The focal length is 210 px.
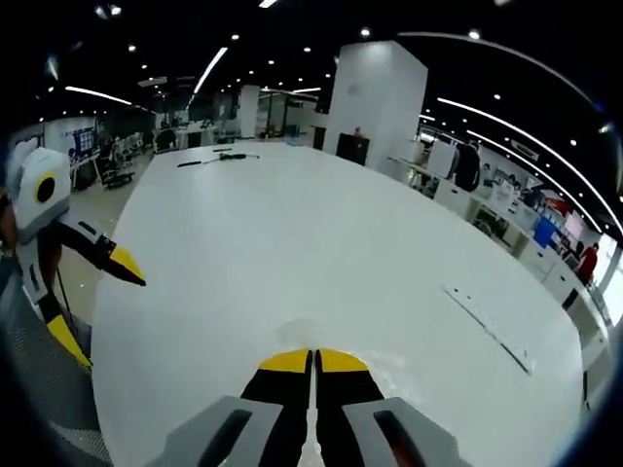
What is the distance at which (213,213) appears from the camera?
0.43 meters

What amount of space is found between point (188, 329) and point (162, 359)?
0.175ft

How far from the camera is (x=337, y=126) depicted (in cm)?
230.7

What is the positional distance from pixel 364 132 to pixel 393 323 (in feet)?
7.84

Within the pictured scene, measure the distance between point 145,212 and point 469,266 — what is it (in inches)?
33.47

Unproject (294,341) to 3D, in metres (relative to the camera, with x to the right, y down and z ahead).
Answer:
(-0.021, 0.109, 0.219)

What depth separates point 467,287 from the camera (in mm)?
349

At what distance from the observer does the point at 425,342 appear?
23.4cm

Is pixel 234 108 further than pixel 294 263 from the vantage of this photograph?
Yes

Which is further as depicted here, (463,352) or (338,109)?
(338,109)

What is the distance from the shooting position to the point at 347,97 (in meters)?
2.08

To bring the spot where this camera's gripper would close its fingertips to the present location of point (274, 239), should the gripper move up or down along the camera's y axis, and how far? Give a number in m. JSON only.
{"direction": "up", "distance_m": 0.070}

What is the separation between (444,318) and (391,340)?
11.9cm

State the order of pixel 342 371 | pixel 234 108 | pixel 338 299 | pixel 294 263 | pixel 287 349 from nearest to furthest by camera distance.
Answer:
pixel 342 371
pixel 287 349
pixel 338 299
pixel 294 263
pixel 234 108

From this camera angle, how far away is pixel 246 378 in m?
0.17

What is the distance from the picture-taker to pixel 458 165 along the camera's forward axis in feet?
5.63

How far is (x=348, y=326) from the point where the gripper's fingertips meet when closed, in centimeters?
13.5

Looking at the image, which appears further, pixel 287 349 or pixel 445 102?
pixel 445 102

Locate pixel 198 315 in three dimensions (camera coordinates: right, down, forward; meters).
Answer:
(-0.143, 0.085, 0.219)

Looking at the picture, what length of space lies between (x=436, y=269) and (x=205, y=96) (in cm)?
593.9

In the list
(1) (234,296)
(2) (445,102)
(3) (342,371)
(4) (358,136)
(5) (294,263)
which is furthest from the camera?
(2) (445,102)

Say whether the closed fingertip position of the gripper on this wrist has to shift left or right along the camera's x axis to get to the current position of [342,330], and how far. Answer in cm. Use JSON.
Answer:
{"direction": "right", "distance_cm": 2.6}

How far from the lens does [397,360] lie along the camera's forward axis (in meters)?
0.21

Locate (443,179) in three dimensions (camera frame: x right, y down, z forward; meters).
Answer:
(1.365, -0.714, 1.744)

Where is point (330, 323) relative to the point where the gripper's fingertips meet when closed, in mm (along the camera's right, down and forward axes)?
(11, 41, 121)

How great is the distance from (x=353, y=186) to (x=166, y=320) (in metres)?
0.73

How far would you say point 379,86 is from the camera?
175.5cm
